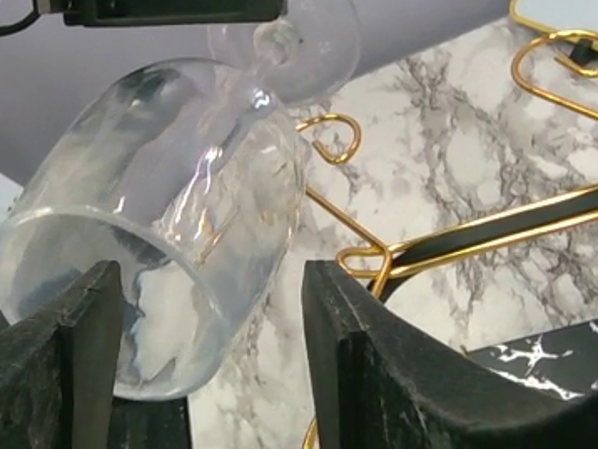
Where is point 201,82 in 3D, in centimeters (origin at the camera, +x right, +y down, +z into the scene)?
(-2.6, -3.7, 16.9)

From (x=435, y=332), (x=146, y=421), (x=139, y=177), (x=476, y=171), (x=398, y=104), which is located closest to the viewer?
(x=139, y=177)

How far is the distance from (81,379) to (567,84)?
0.729 meters

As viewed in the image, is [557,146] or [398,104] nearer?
[557,146]

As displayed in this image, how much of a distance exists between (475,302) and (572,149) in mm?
197

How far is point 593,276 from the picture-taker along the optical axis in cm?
59.7

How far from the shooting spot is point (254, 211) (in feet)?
0.530

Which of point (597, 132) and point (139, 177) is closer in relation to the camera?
point (139, 177)

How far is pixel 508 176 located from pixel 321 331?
0.606 metres

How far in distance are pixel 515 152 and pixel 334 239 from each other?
0.683ft

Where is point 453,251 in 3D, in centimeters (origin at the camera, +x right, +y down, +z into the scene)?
(7.5, 1.3, 33.1)

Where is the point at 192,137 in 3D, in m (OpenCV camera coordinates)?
(-0.025, -0.020, 0.151)

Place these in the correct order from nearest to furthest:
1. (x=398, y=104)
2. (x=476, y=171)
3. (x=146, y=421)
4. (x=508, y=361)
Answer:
(x=508, y=361) < (x=146, y=421) < (x=476, y=171) < (x=398, y=104)

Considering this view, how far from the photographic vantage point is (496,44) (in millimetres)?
805

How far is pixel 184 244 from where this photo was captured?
0.136 meters

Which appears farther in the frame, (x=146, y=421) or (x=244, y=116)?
(x=146, y=421)

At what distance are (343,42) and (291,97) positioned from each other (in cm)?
3.6

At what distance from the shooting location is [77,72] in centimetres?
81.1

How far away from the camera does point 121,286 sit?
13.9 centimetres

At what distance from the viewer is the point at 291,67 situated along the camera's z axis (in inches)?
11.48

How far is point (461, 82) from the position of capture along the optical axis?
2.580 feet

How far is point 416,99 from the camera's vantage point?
0.793 meters

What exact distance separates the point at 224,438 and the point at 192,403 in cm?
5.3
